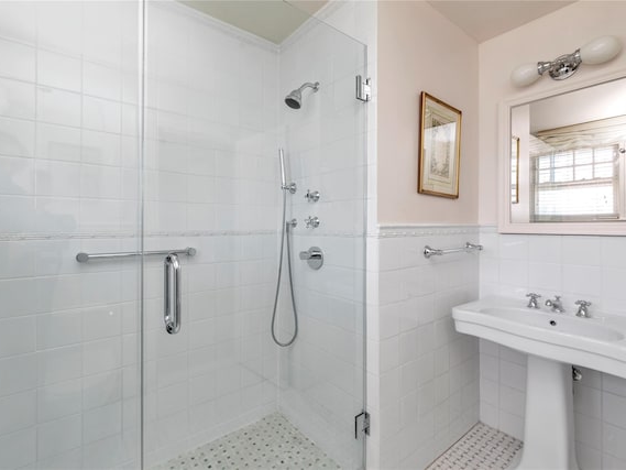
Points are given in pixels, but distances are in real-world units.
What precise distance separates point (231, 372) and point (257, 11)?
1629 millimetres

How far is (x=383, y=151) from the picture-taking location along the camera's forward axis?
149 cm

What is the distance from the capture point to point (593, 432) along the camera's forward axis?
5.43ft

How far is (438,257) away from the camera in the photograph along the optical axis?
1.76 metres

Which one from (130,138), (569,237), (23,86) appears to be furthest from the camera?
(569,237)

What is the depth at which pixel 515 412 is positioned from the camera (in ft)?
6.24

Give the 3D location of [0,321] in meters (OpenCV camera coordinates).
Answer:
(-1.08, 0.30, 1.13)

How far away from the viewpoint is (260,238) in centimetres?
151

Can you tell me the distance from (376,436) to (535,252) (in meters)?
1.28

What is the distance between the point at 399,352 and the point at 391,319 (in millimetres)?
175

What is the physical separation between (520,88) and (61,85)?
2.23m

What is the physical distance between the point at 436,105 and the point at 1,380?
2166 millimetres

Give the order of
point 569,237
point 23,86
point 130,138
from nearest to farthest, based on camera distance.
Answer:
point 23,86
point 130,138
point 569,237

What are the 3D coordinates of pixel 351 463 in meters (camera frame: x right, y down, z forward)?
(0.18, 1.06, 1.54)

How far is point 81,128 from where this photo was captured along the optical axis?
1299 mm

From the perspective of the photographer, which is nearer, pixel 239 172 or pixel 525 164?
pixel 239 172

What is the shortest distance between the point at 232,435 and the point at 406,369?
2.84 feet

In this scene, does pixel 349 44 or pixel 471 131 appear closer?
pixel 349 44

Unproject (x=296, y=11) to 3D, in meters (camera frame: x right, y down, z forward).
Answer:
(-0.08, -1.02, 1.50)

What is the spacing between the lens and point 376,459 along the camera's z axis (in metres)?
1.48

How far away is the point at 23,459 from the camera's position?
1.20 m

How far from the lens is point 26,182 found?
3.84ft
